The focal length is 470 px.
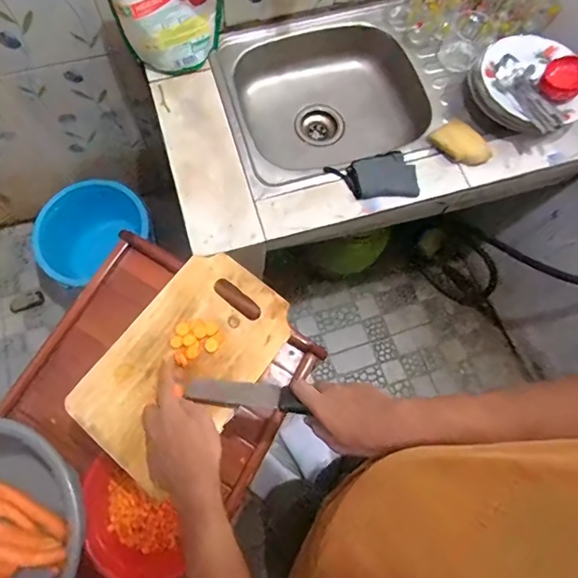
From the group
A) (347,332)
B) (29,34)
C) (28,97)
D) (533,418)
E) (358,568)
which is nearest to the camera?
(358,568)

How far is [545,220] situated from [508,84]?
1.251ft

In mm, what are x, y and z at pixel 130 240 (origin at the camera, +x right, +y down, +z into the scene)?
(-300, -92, 850)

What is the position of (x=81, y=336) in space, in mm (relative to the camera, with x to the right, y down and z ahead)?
(-372, 84, 816)

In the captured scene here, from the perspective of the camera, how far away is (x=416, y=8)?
953 mm

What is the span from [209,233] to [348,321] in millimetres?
783

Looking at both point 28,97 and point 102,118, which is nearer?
point 28,97

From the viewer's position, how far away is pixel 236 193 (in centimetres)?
84.2

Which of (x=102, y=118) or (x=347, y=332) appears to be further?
(x=347, y=332)

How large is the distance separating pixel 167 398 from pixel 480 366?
3.962 ft

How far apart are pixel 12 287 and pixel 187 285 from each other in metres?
1.000

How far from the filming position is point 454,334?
61.11 inches

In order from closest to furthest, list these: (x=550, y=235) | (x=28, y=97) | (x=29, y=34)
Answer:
(x=29, y=34) < (x=28, y=97) < (x=550, y=235)

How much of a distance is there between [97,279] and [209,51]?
20.05 inches

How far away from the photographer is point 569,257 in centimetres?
112.8

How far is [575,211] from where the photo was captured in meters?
1.076

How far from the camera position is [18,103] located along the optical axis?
37.54 inches

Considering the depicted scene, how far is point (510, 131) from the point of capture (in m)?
0.914

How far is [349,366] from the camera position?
1.464 meters

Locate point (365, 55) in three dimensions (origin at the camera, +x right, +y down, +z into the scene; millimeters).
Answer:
(167, -515, 995)

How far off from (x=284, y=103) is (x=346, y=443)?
804 millimetres

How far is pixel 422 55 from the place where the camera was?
978 millimetres

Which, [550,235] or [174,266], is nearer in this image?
[174,266]
